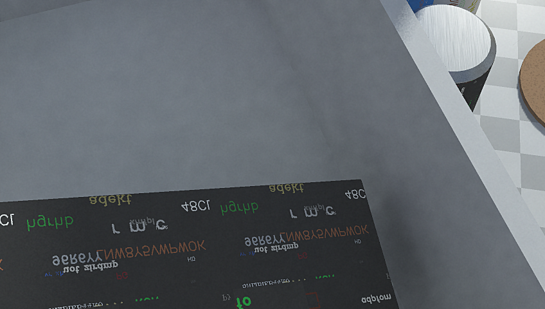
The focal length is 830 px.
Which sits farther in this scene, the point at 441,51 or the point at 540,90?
the point at 540,90

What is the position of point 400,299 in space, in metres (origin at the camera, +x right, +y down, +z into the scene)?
(0.076, 0.086, 0.495)

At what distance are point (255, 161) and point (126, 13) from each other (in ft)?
0.515

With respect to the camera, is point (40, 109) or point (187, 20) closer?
point (40, 109)

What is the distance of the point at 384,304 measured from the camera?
0.409 m

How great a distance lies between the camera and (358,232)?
1.383 feet

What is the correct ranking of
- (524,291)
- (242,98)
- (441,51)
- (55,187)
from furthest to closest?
(242,98) > (55,187) > (441,51) > (524,291)

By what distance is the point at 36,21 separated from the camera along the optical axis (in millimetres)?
599

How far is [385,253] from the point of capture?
0.499m

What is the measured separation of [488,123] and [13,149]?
0.319 m

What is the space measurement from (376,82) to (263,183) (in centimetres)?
13.2

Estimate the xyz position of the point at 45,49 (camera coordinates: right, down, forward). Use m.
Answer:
(-0.160, -0.074, 0.586)

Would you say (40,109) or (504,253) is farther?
(40,109)

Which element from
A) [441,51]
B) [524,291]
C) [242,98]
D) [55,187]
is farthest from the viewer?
[242,98]

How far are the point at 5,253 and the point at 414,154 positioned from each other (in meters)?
0.197

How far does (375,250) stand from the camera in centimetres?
42.1

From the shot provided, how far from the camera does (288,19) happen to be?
0.558 metres

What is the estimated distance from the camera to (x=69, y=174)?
1.749ft

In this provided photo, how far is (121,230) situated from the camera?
0.369 meters

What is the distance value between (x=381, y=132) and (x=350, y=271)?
81 millimetres

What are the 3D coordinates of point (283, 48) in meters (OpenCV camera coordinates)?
(0.008, -0.076, 0.593)

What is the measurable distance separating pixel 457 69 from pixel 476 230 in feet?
0.316

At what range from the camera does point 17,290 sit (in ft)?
1.114
